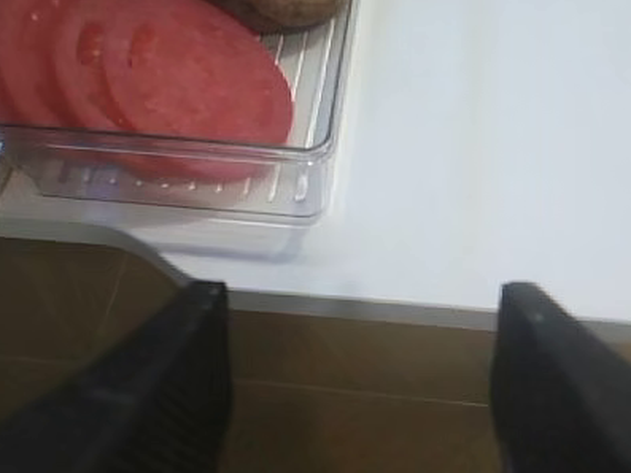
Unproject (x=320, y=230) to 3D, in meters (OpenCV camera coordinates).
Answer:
(0.002, -0.002, 0.313)

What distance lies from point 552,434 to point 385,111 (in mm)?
265

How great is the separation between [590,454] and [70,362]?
1.152m

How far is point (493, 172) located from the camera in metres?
0.323

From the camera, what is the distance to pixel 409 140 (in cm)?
33.5

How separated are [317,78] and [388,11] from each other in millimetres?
56

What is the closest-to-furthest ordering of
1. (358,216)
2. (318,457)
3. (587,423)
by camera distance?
(587,423), (358,216), (318,457)

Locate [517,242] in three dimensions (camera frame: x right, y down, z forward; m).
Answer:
(0.080, 0.002, 0.305)

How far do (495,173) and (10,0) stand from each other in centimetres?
20.1

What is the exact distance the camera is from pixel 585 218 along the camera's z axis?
0.309 meters

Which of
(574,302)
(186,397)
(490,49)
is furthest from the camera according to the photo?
(490,49)

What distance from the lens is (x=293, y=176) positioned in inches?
12.82

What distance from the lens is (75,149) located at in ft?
0.948

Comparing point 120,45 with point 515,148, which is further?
point 515,148

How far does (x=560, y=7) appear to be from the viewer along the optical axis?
1.219 feet

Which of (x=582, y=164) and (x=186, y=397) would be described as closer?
(x=186, y=397)

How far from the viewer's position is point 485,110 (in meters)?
0.341

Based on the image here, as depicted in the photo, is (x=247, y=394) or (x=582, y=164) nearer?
(x=582, y=164)

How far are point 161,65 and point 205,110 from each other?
0.080 ft

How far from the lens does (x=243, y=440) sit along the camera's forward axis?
1096mm

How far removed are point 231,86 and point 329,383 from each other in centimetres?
85.1

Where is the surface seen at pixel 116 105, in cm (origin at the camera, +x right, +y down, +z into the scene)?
(-7.4, -4.9, 29.2)

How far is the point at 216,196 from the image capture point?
318mm
